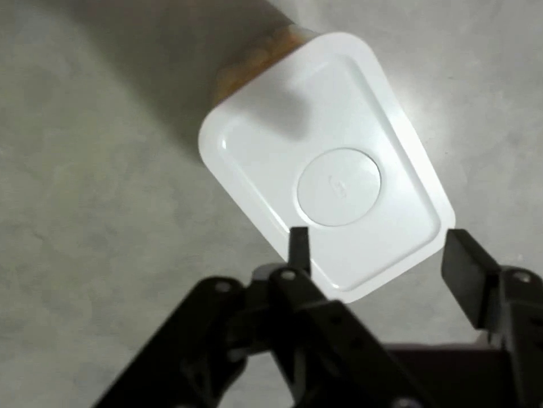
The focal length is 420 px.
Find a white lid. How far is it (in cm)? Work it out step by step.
Position in the image: (340, 186)
Edges: (256, 226), (409, 121)
Size in pixels = sqrt((409 - 256)**2 + (226 - 121)**2) = 186 px
True size ~ 10.6 cm
Depth = focal length * true size / size in pixels = 420 * 10.6 / 186 = 23.9 cm
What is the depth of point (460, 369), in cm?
8.9
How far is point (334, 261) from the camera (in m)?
0.276
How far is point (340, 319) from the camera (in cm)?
9.6
